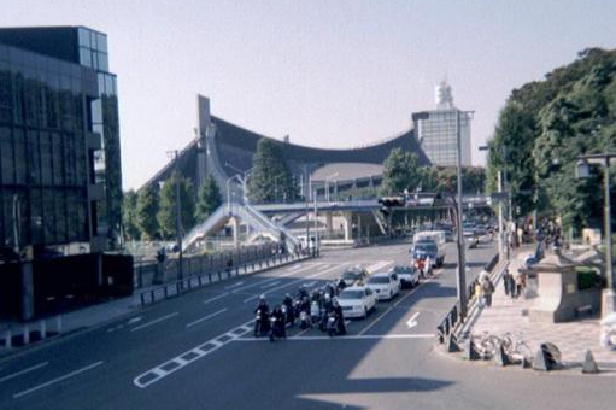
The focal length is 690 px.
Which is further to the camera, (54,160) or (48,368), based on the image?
(54,160)

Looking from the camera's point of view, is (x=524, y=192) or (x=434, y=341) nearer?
(x=434, y=341)

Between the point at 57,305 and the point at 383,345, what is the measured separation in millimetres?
25143

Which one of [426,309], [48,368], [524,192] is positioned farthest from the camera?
[524,192]

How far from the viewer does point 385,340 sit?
26361 millimetres

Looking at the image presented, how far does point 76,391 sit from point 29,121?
25.0 metres

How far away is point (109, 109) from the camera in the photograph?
52.1m

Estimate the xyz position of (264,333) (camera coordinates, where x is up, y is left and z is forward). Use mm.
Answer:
(-5201, 1772, 27980)

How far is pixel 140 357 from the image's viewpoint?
25.0 meters

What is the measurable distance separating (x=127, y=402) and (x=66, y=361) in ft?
27.4

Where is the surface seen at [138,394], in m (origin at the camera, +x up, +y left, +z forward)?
(-5.34, 4.78, 19.18)

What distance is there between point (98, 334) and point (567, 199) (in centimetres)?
3172

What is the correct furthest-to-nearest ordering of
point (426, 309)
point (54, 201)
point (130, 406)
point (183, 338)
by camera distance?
point (54, 201)
point (426, 309)
point (183, 338)
point (130, 406)

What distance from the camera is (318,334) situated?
28468mm

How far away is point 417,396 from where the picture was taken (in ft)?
58.2

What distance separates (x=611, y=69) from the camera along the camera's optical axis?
55.7 meters

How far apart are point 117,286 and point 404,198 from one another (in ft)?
71.1

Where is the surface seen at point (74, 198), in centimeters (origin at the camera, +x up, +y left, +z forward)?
(43, 1523, 4422)

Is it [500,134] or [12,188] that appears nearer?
[12,188]

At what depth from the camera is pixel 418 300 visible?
37821 millimetres

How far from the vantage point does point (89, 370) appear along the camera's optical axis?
23187 mm

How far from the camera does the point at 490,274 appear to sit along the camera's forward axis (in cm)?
4560

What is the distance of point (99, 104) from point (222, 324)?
2468 cm
